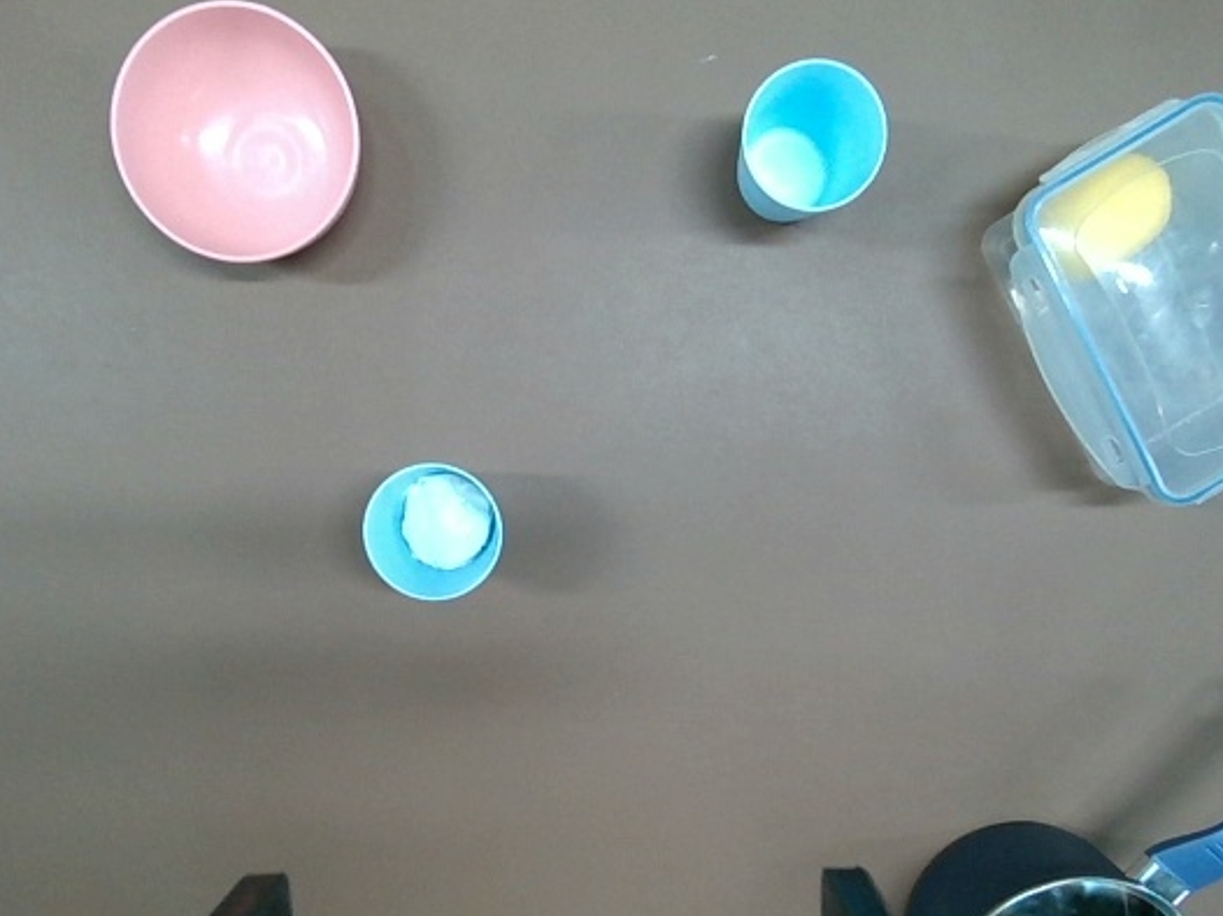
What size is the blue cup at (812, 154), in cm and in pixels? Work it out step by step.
True span ≈ 8.9 cm
Opposite edges: (812, 59), (812, 215)
Apparent span = 215 − 59 = 156 px
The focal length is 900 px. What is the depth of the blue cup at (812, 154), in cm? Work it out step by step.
Distance = focal length × true span / apparent span = 900 × 8.9 / 156 = 51.3 cm
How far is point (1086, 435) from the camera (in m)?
0.524
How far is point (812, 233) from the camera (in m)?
0.553
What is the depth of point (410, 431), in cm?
57.0
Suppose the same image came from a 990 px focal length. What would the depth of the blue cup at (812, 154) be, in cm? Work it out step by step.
Distance = focal length × true span / apparent span = 990 × 8.9 / 156 = 56.5 cm
